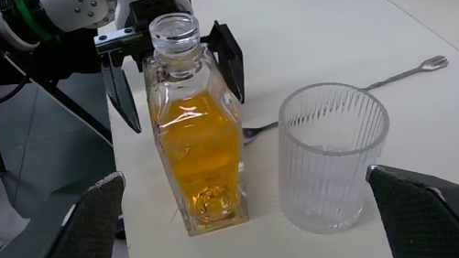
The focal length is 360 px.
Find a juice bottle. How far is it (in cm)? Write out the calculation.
Position in the image: (192, 106)
Edge pixels: (153, 131), (237, 110)
Apparent size = √((237 - 153)² + (131 - 110)²) = 87 px
Real size ≈ 5.2 cm
Distance = focal length × real size / apparent size = 360 × 5.2 / 87 = 21.5 cm
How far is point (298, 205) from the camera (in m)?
0.26
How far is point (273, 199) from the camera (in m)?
0.30
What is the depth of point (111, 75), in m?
0.28
